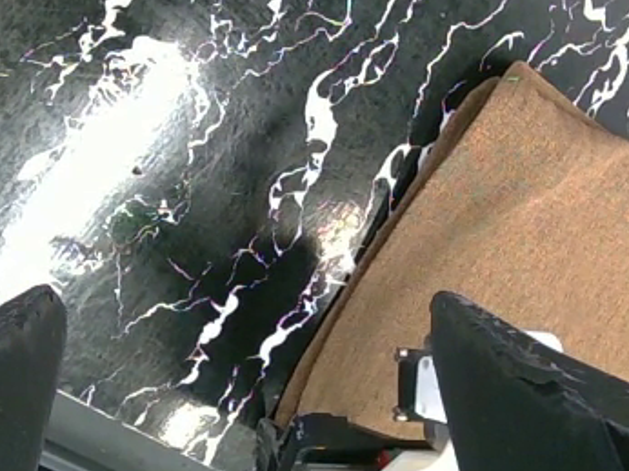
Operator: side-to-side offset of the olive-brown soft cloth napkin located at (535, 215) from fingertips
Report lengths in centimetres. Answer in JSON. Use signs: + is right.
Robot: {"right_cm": 14.2}
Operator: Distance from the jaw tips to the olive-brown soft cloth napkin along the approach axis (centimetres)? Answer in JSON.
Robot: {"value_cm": 15.4}
